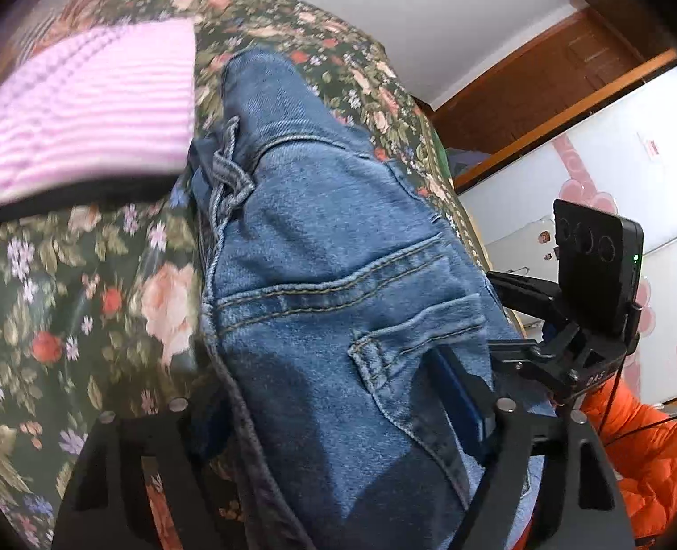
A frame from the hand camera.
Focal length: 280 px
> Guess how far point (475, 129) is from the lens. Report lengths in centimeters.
Roughly 170.0 cm
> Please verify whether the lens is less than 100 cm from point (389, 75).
Yes
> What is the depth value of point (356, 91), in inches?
Roughly 12.0 in
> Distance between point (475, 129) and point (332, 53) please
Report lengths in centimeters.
Roughly 194.5 cm
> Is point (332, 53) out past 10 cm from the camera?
Yes
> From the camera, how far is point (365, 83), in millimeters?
Roughly 326 mm
